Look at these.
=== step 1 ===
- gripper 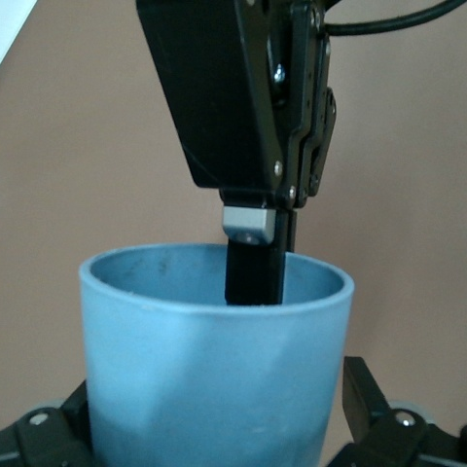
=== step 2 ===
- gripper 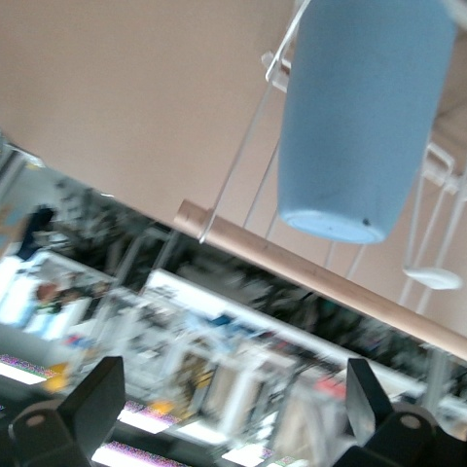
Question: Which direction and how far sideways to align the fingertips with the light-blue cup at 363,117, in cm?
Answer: right 5.4 cm

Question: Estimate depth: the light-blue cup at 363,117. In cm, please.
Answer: 15.7 cm

